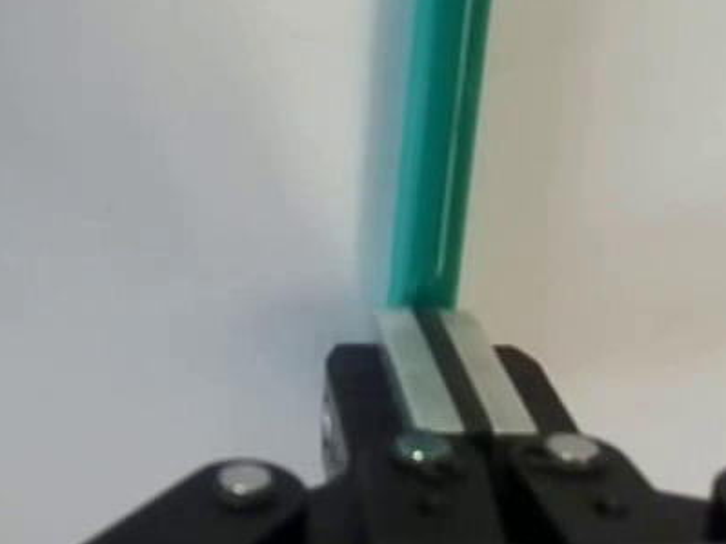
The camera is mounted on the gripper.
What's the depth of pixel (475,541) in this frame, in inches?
4.4 inches.

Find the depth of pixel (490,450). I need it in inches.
5.4 inches.

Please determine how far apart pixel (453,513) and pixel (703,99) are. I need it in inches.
3.0 inches.

